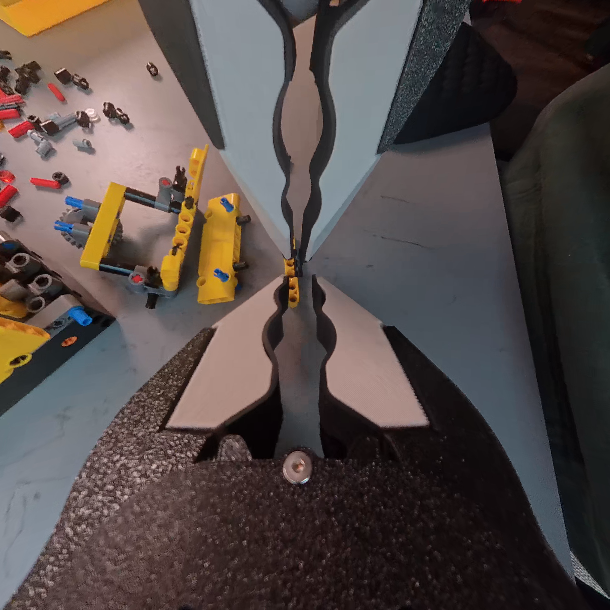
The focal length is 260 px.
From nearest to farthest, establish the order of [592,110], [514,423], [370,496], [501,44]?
[370,496] → [514,423] → [592,110] → [501,44]

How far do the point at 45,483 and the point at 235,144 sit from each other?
0.581ft

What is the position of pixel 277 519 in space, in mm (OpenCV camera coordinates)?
(-5, 38, 45)

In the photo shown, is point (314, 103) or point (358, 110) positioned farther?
point (314, 103)

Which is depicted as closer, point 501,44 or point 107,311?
point 107,311

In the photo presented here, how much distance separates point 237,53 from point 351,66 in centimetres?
3.5

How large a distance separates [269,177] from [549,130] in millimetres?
247

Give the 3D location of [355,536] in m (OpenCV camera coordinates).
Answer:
(0.008, 0.039, 0.043)

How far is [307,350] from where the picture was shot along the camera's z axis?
15.7cm

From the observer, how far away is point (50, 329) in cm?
11.7

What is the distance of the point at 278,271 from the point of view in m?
0.17

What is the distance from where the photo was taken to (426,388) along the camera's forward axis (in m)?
0.07

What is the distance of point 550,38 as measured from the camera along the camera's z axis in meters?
1.61

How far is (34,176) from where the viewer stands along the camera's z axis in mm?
171

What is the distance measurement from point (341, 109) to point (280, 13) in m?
0.03

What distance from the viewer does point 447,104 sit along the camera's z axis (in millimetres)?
215

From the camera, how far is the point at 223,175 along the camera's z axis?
0.19 metres
